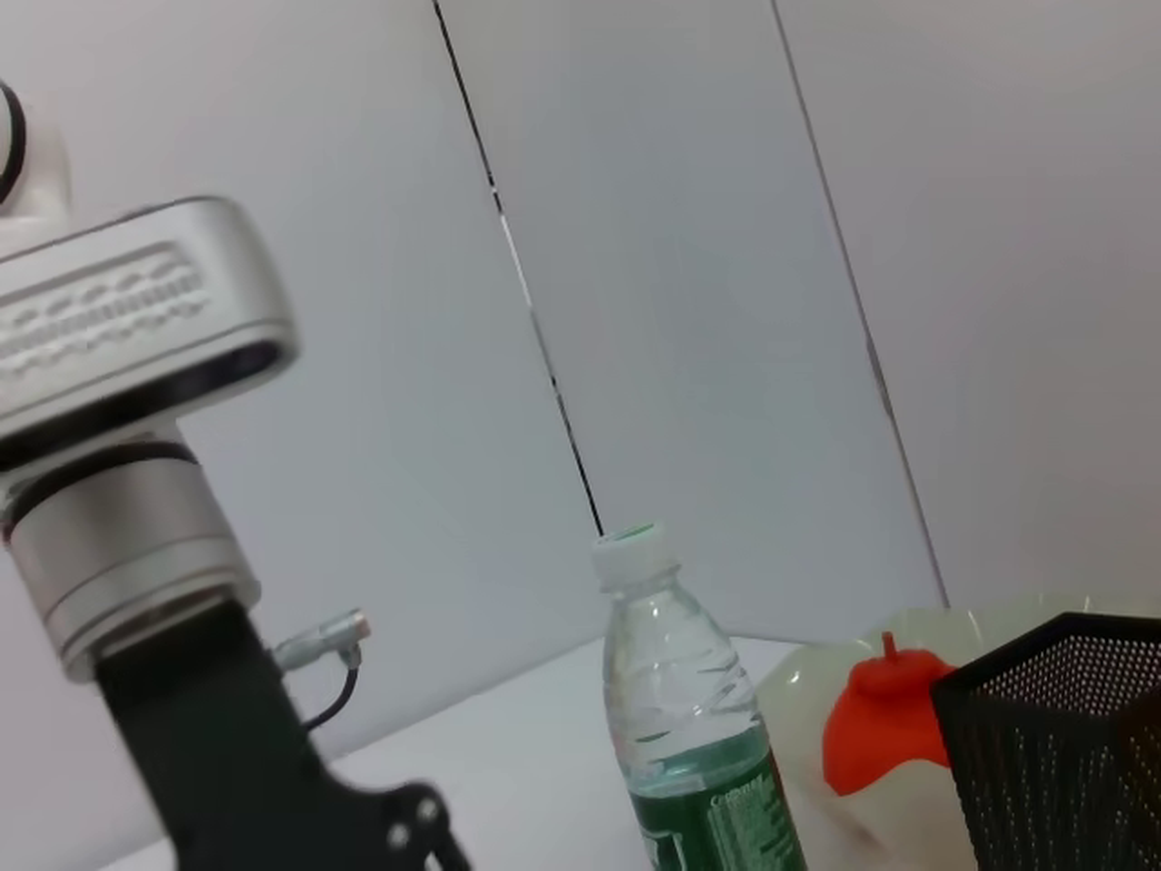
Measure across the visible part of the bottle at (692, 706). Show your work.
Physical span ≈ 5.8 cm
Edge pixels: (610, 731), (753, 689)
Apparent span = √((753 − 610)² + (731 − 689)²) = 149 px
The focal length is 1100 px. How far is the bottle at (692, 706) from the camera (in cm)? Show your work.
Distance from the camera = focal length × physical span ÷ apparent span = 1100 × 5.8 ÷ 149 = 42.8 cm
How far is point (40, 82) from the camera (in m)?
0.839
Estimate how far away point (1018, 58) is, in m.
0.533
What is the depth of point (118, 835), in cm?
82.9
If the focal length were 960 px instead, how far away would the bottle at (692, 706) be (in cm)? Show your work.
Distance from the camera = focal length × physical span ÷ apparent span = 960 × 5.8 ÷ 149 = 37.4 cm
